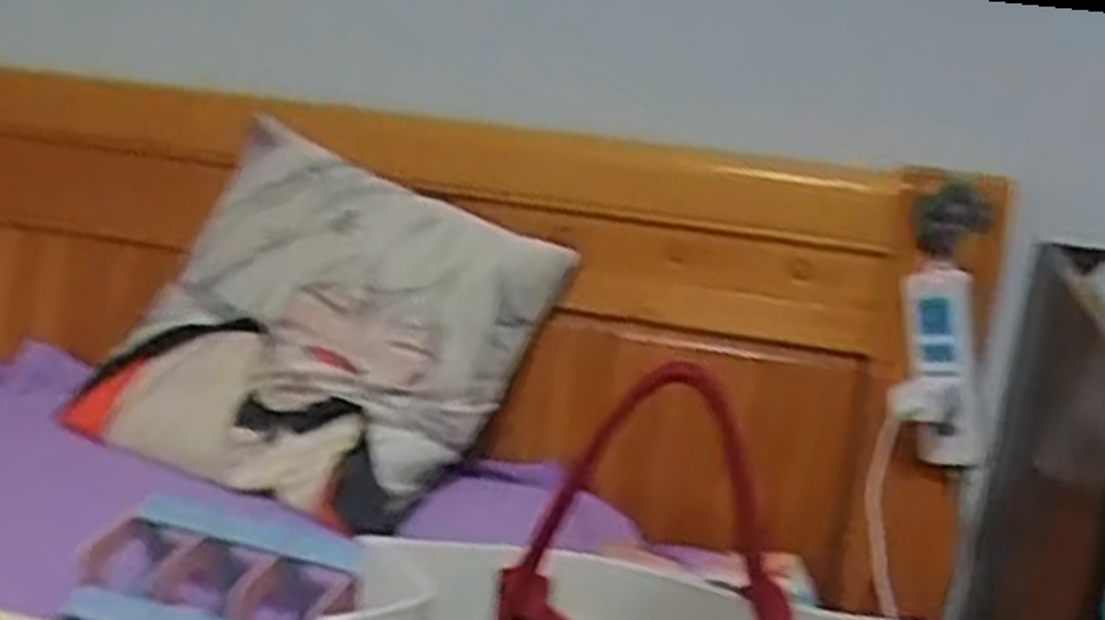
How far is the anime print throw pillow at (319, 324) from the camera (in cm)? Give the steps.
Opposite edges: (62, 419), (576, 254)
Actual span ~ 52.9 cm
Span in pixels = sqrt((576 - 62)**2 + (419 - 254)**2) = 540 px
Focal length ~ 1170 px
Distance = focal length * actual span / span in pixels = 1170 * 52.9 / 540 = 114.6 cm
